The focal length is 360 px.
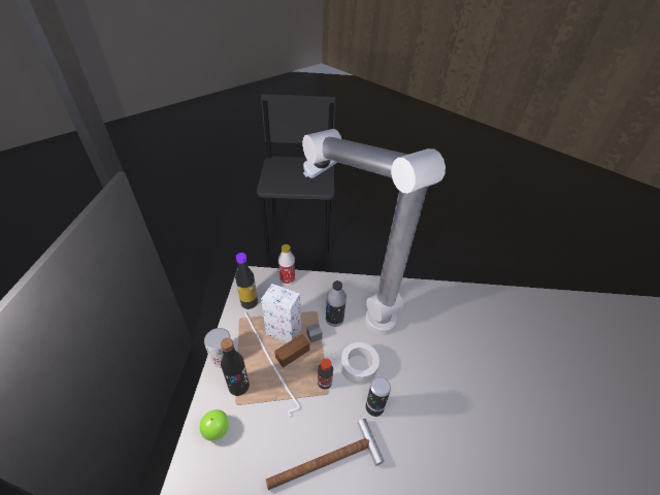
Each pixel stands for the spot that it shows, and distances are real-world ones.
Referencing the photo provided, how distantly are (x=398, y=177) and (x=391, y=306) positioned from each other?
0.467 m

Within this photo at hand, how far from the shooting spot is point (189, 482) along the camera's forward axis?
88.5 cm

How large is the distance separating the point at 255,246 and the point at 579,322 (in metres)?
1.770

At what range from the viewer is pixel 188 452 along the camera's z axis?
933 millimetres

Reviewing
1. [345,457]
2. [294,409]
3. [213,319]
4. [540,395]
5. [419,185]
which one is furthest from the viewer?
[213,319]

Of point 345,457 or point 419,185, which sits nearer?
point 419,185

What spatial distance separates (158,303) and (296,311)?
68.1 centimetres

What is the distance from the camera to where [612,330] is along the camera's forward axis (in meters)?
1.260

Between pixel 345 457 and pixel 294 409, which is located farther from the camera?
pixel 294 409

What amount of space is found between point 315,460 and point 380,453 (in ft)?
0.545

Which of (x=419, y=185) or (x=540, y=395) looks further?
(x=540, y=395)

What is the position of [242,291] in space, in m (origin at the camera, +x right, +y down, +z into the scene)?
(-0.287, 0.144, 1.198)

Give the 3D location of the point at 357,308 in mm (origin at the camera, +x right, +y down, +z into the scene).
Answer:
(97, 217, 1284)

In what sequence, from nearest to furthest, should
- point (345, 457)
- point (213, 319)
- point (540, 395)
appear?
1. point (345, 457)
2. point (540, 395)
3. point (213, 319)

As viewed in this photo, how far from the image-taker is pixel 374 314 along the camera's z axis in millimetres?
1165

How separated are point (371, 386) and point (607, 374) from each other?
0.787 m

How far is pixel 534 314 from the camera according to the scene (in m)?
1.298

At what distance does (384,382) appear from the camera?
0.950m

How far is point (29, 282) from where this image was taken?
831mm

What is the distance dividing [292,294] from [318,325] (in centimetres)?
16.9

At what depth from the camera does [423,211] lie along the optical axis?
107.00 inches

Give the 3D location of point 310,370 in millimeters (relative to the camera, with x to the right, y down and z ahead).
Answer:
(-58, 375, 1105)

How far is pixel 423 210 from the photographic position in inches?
107.37
